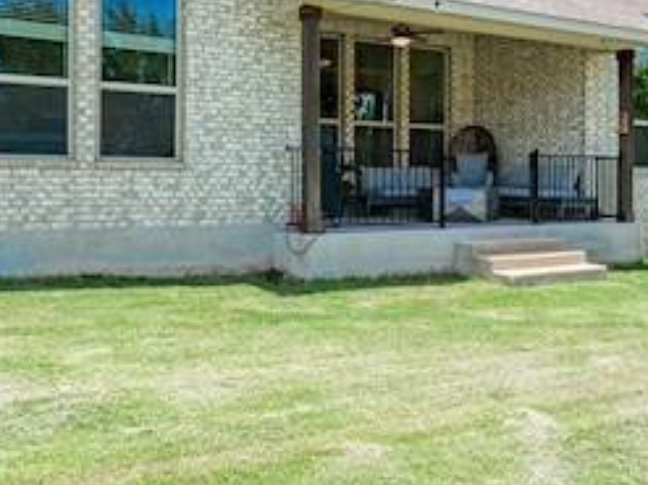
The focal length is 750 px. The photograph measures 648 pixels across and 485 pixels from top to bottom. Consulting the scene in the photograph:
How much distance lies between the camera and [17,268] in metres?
7.71

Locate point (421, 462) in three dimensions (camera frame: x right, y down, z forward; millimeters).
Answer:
(437, 965, 3425)

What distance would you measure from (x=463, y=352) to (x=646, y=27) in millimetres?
7045

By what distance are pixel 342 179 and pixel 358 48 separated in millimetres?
2199

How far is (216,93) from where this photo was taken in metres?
8.45

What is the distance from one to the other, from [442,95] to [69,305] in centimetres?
717

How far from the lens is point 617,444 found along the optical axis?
369 cm

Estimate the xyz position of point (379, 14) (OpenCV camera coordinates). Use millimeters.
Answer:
(657, -2706, 8620)

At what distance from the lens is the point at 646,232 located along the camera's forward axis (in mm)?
11632

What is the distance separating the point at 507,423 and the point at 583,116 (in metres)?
8.20

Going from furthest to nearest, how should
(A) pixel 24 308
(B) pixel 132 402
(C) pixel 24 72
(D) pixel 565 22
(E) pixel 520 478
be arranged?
(D) pixel 565 22 → (C) pixel 24 72 → (A) pixel 24 308 → (B) pixel 132 402 → (E) pixel 520 478

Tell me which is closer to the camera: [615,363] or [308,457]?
[308,457]

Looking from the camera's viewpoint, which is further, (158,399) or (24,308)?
(24,308)

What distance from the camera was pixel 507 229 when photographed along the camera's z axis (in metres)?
9.40

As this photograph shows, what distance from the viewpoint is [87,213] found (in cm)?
800

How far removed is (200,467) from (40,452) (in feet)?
2.43

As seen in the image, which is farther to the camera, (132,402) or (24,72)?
(24,72)

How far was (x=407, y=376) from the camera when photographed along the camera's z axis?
4.76 metres

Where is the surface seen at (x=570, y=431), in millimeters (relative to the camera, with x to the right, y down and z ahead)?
(1249, 939, 3851)

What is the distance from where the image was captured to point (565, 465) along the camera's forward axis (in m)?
3.43

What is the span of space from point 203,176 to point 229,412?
487cm

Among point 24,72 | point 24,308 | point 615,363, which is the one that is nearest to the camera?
point 615,363

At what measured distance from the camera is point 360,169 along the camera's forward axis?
1052 centimetres
